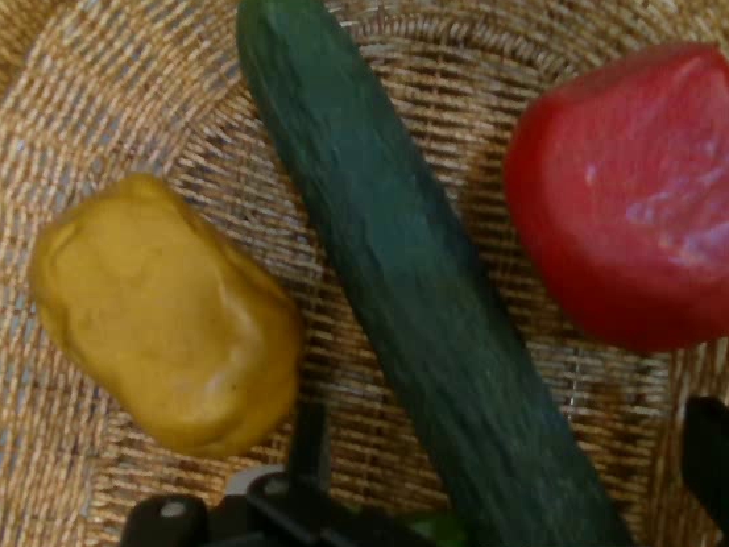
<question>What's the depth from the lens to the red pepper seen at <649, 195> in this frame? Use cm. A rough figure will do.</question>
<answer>roughly 19 cm</answer>
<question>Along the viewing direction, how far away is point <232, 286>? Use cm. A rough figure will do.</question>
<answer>roughly 22 cm</answer>
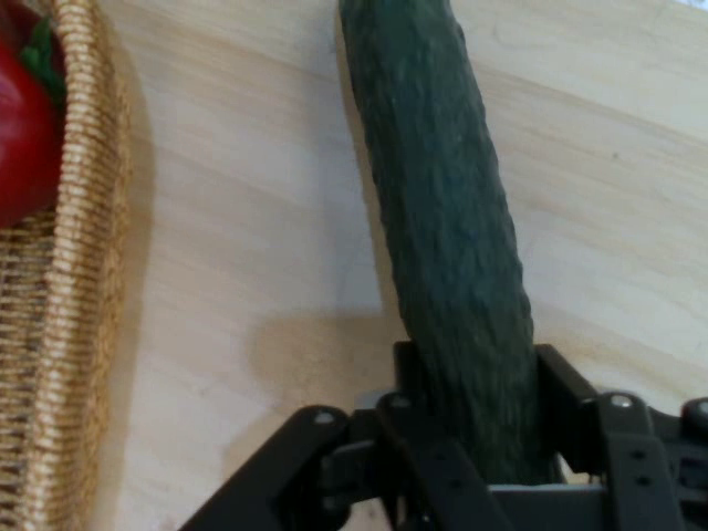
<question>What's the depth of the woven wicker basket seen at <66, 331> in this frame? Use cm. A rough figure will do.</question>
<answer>roughly 17 cm</answer>
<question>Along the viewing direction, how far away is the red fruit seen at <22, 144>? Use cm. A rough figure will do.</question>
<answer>roughly 20 cm</answer>
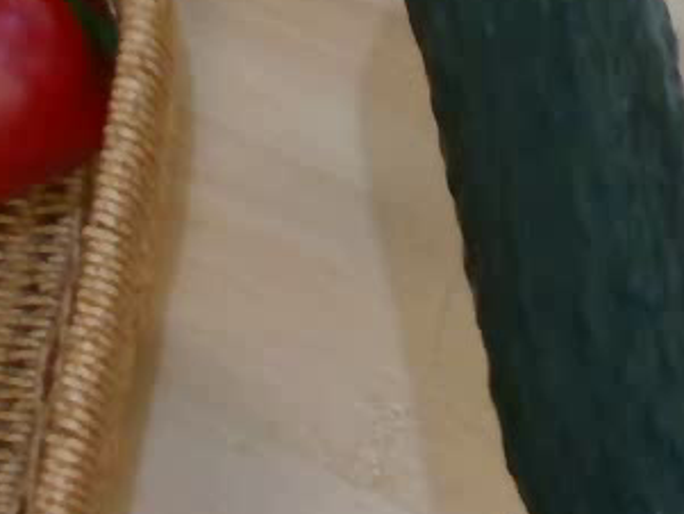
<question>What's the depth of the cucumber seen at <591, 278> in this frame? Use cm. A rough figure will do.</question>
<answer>roughly 16 cm</answer>
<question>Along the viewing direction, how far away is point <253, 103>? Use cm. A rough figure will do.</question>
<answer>roughly 39 cm</answer>
